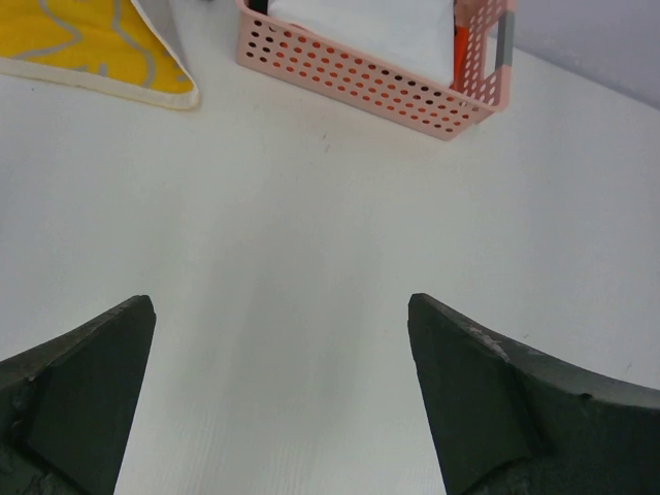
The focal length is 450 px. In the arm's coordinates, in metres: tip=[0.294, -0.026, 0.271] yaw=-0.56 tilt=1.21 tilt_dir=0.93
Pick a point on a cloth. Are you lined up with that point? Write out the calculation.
Cloth: pixel (100, 45)
Going straight down, the gripper lands at: (214, 361)
Error right in the image ~ -0.126 m
Error up in the image ~ 0.294 m
Image right, in the arm's axes = (cos(yaw), sin(yaw)) = (cos(-0.56), sin(-0.56)) = (0.847, -0.531)
Image up, in the arm's axes = (-sin(yaw), cos(yaw)) = (0.531, 0.847)
Move = error right * image right + error up * image up = -0.126 * (0.847, -0.531) + 0.294 * (0.531, 0.847) = (0.049, 0.316) m
New position = tip + move = (0.294, -0.026) + (0.049, 0.316) = (0.343, 0.290) m
Distance to move = sqrt(0.049**2 + 0.316**2) = 0.320 m
Lined up (within 0.02 m)? 0.320 >= 0.02, so no
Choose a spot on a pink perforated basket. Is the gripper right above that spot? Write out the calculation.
Pink perforated basket: pixel (286, 52)
Going straight down, the gripper lands at: (214, 361)
Error right in the image ~ 0.054 m
Error up in the image ~ 0.300 m
Image right, in the arm's axes = (cos(yaw), sin(yaw)) = (cos(-0.56), sin(-0.56)) = (0.847, -0.531)
Image up, in the arm's axes = (-sin(yaw), cos(yaw)) = (0.531, 0.847)
Move = error right * image right + error up * image up = 0.054 * (0.847, -0.531) + 0.300 * (0.531, 0.847) = (0.205, 0.225) m
New position = tip + move = (0.294, -0.026) + (0.205, 0.225) = (0.499, 0.199) m
Distance to move = sqrt(0.205**2 + 0.225**2) = 0.304 m
Lined up (within 0.02 m)? 0.304 >= 0.02, so no
